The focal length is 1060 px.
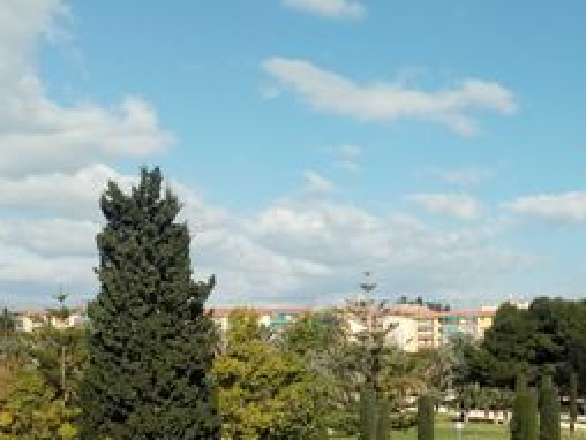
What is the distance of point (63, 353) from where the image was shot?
2987 cm

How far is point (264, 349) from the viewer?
98.6 ft

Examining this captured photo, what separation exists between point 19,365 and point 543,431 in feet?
65.6

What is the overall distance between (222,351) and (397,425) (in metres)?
36.9

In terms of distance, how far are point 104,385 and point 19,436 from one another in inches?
103

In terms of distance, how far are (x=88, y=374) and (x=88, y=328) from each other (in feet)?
4.44

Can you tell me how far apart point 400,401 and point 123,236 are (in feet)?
143

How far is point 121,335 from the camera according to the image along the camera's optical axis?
28706 millimetres

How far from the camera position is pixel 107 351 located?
28.8m

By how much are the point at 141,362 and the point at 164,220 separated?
3.97 metres

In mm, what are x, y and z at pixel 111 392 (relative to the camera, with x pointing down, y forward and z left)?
(4545, 28298, 4659)

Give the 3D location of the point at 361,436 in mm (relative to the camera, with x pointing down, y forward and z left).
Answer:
(9875, 47624, -3066)

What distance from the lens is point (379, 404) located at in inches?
1918

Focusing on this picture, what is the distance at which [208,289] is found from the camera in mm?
29882

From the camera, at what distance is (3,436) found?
26.5 m

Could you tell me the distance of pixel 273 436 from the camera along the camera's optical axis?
29560mm

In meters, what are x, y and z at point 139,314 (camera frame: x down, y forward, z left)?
(2.55, 28.83, 4.00)

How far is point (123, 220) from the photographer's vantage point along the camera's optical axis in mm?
29577
